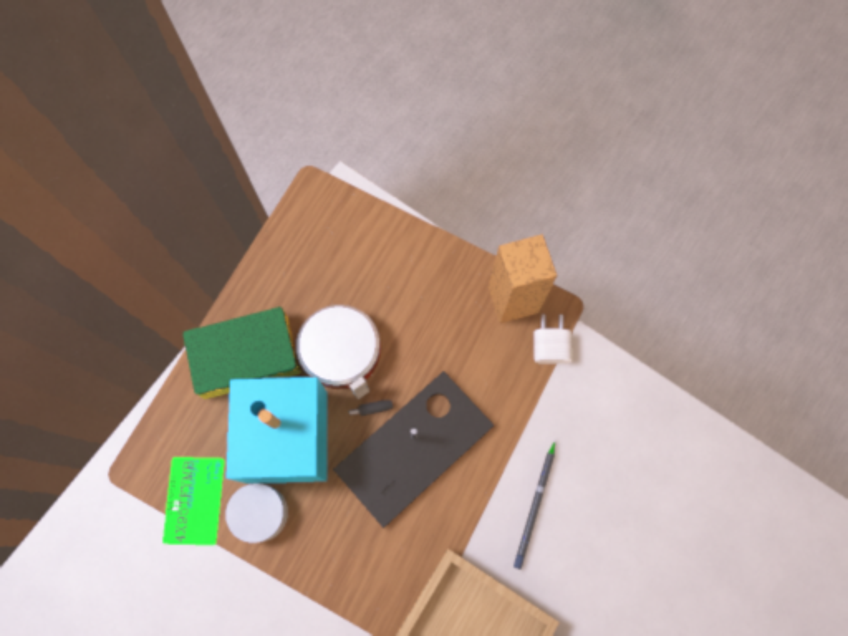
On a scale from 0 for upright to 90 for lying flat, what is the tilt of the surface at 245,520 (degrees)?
90°.
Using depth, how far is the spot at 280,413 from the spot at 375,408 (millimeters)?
108 millimetres.
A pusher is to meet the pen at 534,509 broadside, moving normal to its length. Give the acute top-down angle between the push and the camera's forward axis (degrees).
71°.
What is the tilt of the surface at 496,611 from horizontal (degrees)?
0°.
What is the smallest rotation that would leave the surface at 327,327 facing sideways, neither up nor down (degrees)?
90°.
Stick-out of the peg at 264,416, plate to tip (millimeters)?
45 millimetres.
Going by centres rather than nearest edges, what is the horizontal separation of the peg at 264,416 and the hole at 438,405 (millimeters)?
157 millimetres.
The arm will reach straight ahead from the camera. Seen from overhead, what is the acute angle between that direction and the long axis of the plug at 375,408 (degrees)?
79°.
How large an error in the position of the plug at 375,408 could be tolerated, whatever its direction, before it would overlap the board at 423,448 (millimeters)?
7 millimetres.
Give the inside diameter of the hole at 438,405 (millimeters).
25 millimetres.
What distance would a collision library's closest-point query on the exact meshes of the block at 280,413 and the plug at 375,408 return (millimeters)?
23 millimetres.
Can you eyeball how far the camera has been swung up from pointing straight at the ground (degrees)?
16°.
